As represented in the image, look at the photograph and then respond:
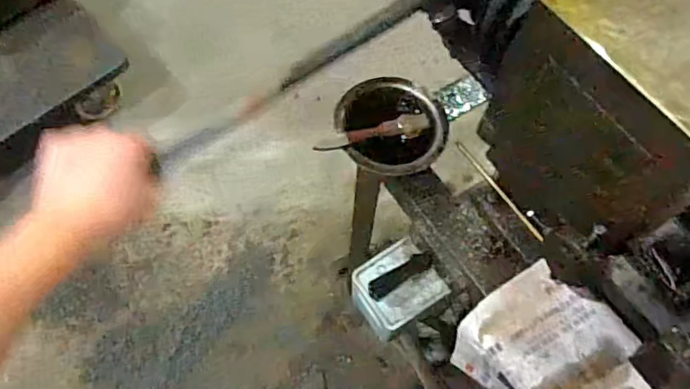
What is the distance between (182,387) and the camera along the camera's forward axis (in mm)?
1250

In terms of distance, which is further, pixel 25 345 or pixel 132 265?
pixel 132 265

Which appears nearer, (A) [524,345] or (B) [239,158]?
(A) [524,345]

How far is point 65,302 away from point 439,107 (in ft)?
3.614

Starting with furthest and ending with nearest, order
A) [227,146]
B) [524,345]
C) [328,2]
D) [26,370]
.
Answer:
[328,2] → [227,146] → [26,370] → [524,345]

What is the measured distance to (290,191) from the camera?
145.4 centimetres

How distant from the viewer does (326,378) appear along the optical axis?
1266 millimetres

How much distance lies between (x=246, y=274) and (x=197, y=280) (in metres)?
0.125

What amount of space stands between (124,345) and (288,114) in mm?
768

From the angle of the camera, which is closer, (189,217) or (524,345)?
(524,345)

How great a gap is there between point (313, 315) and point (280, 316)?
0.083m

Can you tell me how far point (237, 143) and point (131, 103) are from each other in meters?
0.373

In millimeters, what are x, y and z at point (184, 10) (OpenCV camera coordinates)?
(-509, -582, 1695)

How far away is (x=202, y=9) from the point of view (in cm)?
170.1

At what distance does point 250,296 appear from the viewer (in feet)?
4.424

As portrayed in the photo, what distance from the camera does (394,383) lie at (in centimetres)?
123.5

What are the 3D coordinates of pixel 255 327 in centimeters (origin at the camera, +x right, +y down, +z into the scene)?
(-22.2, 32.8, 132.0)

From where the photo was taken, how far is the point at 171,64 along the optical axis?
1706 mm

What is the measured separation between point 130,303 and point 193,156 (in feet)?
1.545

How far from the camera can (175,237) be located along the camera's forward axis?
1399 millimetres

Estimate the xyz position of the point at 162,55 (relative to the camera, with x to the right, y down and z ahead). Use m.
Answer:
(-0.580, -0.439, 1.697)

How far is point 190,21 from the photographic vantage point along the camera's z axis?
5.586 feet

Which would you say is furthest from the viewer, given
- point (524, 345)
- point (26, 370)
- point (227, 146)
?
point (227, 146)
